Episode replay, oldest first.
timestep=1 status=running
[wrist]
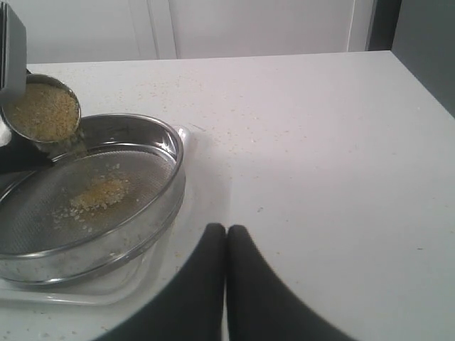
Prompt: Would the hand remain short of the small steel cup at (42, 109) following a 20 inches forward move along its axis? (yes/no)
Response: No

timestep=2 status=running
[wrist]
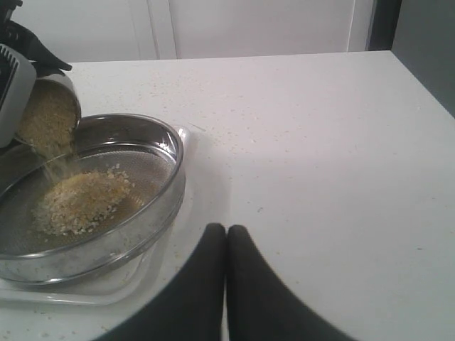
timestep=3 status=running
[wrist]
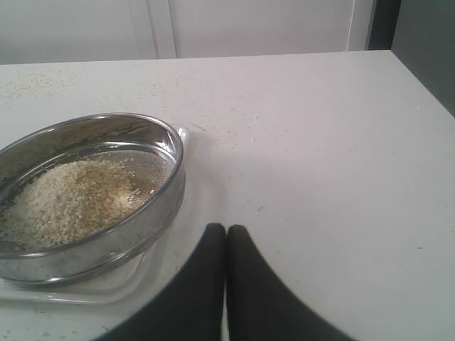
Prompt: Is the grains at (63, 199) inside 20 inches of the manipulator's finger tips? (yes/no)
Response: Yes

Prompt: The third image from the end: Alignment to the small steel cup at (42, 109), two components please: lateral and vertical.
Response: Left by 6.2 inches; up by 0.0 inches

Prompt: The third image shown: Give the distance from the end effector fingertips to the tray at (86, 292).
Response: 9.1 inches

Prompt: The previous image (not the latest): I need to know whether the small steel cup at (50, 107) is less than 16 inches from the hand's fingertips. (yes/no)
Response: Yes

